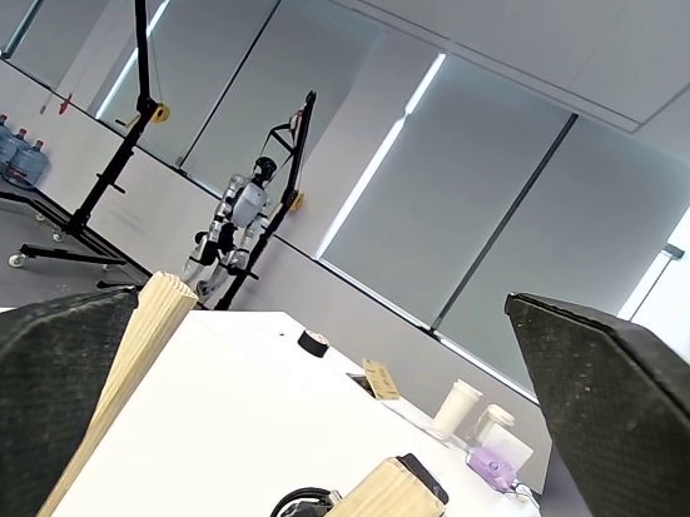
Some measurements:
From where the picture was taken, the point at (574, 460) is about 0.07 metres away.
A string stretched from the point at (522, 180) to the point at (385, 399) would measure 1.97 metres.
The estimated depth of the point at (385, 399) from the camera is 1.15 metres.
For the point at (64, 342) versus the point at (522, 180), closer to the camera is the point at (64, 342).
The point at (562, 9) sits 1.83 metres from the camera.
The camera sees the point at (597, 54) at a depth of 1.92 metres.
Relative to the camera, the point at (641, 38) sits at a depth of 1.72 metres.
